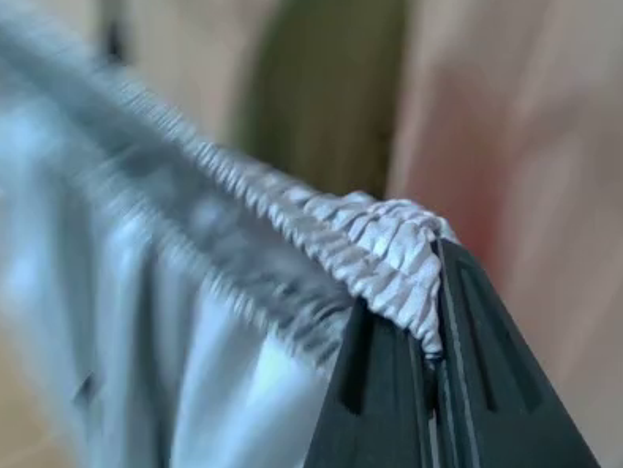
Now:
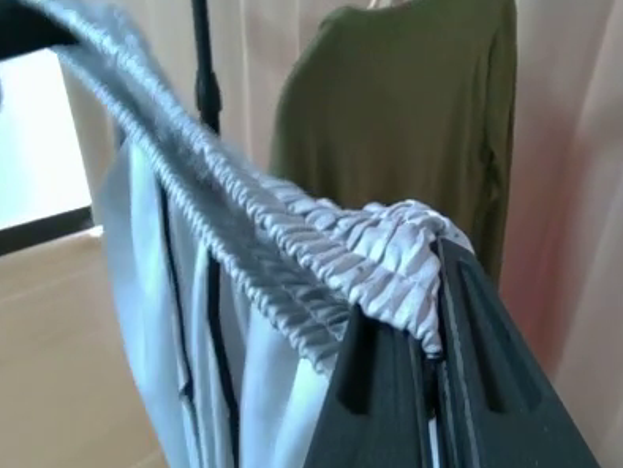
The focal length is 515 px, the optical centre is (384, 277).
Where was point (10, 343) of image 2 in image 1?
out of view
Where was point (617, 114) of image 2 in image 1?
[548, 118]
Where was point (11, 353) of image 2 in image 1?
out of view
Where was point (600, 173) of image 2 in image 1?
[527, 176]
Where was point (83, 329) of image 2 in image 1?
out of view
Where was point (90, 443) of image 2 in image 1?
out of view
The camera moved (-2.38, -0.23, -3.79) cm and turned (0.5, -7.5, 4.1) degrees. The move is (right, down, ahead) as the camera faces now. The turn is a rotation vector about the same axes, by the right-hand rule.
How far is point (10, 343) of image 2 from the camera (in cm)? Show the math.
In image 1: out of view, so can't triangulate
Estimated depth ~ 130.0 cm
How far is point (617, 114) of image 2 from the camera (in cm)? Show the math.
In image 1: (548, 118)
Lens distortion: small
Corrected for the turn = (548, 118) rotated by (-0.5, 7.5, -4.1) degrees = (613, 101)
Disparity in y = 101 - 114 = -13 px
Pixels from centre = 101 - 277 = -176 px
Depth = (focal length * move down - pixels from centre * move ahead) / disparity = (515 * (-0.23) - (-176) * (-3.79)) / (-13) = (-118.45 - 667.04) / (-13) = -785.49 / (-13) = 60.4 cm
